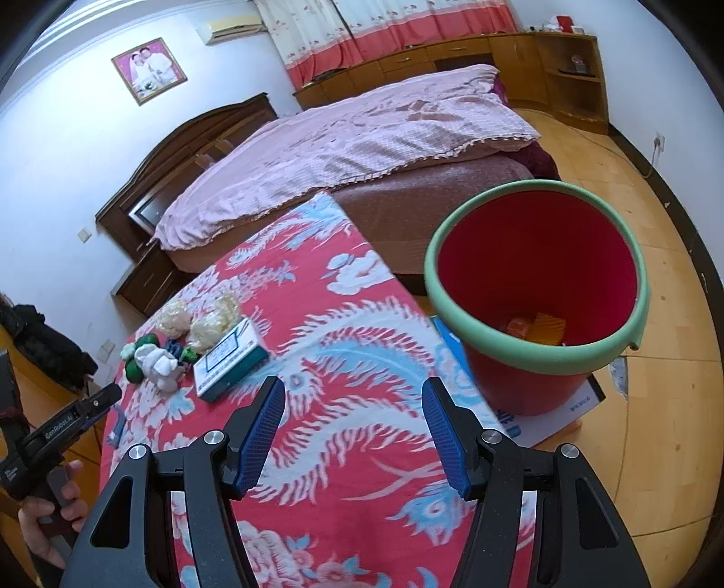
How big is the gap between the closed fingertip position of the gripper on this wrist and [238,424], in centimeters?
6.2

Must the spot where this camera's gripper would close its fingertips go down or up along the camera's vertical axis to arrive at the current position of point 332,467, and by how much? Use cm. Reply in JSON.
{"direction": "down", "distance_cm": 7.0}

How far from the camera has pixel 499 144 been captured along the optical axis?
465 mm

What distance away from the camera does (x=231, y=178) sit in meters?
1.390

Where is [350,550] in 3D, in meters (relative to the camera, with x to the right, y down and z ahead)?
(-0.004, 0.147, 0.123)

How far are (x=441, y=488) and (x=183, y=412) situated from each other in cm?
28.1

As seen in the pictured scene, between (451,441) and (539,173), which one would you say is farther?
(539,173)

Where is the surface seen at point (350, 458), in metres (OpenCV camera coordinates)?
(-0.003, 0.098, 0.166)

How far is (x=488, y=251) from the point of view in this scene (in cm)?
34.0

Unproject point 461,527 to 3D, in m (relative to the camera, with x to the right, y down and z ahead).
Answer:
(0.058, 0.119, 0.110)

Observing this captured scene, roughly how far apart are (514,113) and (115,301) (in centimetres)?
233.3

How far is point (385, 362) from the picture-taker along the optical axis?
0.202 metres

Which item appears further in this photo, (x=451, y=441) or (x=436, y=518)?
(x=436, y=518)

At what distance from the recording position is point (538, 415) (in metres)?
0.338

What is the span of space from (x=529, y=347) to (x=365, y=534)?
0.538 feet

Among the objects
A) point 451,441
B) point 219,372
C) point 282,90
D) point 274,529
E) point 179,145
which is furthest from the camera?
point 282,90

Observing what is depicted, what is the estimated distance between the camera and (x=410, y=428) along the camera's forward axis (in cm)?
16.3

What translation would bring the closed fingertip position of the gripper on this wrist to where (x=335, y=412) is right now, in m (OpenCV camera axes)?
(-0.016, 0.038, 0.064)

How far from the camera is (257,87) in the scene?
217.2 cm

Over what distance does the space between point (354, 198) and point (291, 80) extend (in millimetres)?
3174

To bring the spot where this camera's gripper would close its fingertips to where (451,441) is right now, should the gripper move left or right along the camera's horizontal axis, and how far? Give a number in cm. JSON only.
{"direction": "right", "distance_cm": 2.9}

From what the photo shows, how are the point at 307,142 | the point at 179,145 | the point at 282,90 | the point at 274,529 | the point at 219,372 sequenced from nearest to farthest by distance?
the point at 274,529, the point at 219,372, the point at 307,142, the point at 179,145, the point at 282,90

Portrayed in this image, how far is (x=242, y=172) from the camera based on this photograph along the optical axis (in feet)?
4.597

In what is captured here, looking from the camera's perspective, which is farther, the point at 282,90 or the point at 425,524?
the point at 282,90

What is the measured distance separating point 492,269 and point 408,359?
242mm

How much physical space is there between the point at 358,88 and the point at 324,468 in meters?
3.286

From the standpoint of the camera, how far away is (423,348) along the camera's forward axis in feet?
0.643
